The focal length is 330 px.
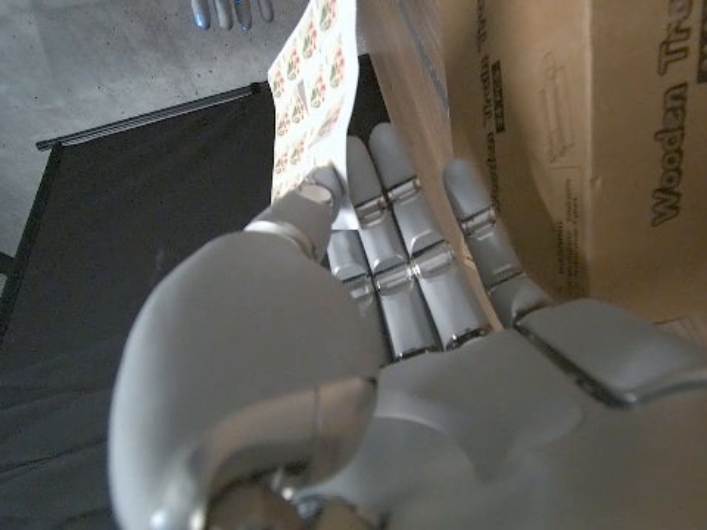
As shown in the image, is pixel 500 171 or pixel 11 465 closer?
pixel 500 171

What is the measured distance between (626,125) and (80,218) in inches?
38.65

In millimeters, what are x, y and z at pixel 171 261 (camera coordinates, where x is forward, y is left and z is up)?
(691, 368, 6)

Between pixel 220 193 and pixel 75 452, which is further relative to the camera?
pixel 220 193

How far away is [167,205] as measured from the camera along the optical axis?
0.772m

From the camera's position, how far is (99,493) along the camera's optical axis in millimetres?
501

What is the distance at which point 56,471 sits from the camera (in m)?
0.522

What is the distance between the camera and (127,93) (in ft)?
3.251

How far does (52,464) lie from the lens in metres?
0.528

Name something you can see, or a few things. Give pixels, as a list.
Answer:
- stamp sheet [312, 74]

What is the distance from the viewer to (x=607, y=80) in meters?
0.113

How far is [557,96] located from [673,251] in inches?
2.94

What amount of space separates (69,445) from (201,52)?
0.890 metres

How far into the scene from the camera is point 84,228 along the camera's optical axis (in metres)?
0.766

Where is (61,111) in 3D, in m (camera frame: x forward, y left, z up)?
(0.999, 0.832, 0.403)

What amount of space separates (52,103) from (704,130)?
4.427 ft

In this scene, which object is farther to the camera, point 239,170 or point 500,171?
point 239,170

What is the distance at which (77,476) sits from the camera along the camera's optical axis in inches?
20.30
